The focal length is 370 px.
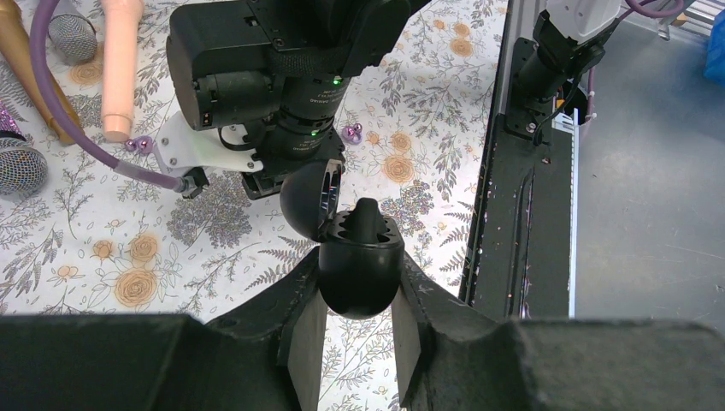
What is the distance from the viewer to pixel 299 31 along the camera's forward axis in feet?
0.721

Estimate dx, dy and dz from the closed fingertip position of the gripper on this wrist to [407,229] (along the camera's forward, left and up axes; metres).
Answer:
(0.301, -0.055, -0.005)

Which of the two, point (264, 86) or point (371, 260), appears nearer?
point (371, 260)

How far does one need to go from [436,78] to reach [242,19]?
0.401 meters

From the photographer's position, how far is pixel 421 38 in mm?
583

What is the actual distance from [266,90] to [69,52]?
1.252 feet

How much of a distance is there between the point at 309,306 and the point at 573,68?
53.4 centimetres

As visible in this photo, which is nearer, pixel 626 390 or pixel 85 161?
pixel 626 390

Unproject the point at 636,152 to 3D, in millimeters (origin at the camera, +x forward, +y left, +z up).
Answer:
(563, -421, 87)

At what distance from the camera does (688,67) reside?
0.668 m

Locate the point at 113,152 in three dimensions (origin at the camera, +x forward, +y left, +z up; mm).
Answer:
(424, 292, 66)

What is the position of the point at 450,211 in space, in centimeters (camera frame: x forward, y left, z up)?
(47.0, -11.1, -0.3)

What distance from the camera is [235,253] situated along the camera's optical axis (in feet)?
1.325

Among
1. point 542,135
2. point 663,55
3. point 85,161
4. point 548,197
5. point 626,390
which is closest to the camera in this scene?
point 626,390

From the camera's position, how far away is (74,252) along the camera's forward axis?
37.6 cm

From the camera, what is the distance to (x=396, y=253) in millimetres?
102

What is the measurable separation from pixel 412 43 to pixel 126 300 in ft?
1.696

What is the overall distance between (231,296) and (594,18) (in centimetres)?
49.7

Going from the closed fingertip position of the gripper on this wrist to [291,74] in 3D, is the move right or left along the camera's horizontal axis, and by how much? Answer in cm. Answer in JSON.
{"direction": "left", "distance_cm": 4.3}

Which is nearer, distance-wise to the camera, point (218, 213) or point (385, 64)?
point (218, 213)

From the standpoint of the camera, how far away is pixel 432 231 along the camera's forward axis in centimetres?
45.5

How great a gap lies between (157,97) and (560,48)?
0.514 metres

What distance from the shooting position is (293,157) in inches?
12.50

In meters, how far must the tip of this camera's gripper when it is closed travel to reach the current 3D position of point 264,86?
0.136

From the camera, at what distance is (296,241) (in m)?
0.421

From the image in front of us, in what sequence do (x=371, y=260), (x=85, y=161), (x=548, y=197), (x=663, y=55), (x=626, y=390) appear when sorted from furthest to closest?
(x=663, y=55) → (x=548, y=197) → (x=85, y=161) → (x=371, y=260) → (x=626, y=390)

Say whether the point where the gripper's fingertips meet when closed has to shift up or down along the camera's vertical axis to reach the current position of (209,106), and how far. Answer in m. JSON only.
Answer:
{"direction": "up", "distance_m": 0.079}
